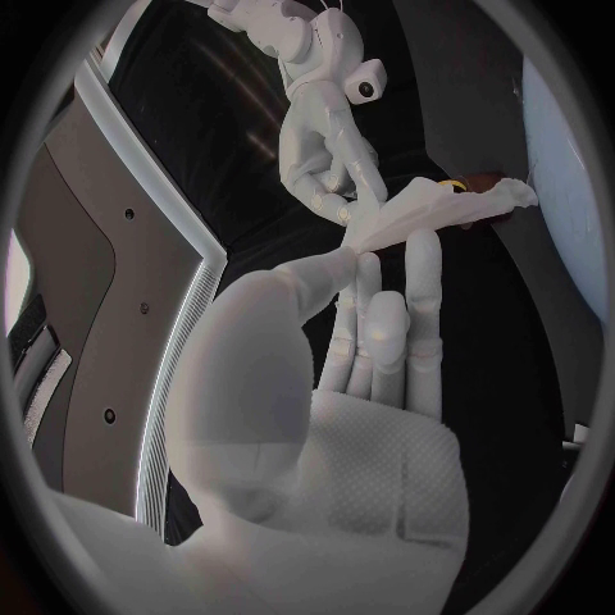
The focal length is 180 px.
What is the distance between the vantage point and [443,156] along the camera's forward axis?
336mm

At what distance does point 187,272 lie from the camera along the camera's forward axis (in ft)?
4.010

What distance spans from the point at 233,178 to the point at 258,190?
0.642 ft

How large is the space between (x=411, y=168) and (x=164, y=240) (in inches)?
67.41

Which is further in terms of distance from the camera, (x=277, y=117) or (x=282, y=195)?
(x=282, y=195)

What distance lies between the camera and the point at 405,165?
2.461ft

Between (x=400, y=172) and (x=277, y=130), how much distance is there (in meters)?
0.723

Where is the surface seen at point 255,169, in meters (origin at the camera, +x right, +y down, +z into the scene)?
(-0.356, -0.746, 0.988)

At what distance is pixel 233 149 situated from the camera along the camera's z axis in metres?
0.890

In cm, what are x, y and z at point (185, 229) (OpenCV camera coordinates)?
(-102.4, -52.7, 117.0)

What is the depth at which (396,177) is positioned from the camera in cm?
78.2

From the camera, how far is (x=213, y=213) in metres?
1.279

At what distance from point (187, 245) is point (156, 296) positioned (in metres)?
0.425

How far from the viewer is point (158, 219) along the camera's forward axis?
38.31 inches

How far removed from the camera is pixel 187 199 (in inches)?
46.35

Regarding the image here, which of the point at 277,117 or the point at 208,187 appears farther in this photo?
the point at 208,187

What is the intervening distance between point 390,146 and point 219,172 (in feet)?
3.725

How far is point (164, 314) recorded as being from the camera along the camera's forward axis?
41.42 inches

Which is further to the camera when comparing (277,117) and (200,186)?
(200,186)

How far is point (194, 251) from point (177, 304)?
0.385m

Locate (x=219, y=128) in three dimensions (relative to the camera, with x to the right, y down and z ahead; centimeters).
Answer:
(-56.5, -91.5, 78.9)
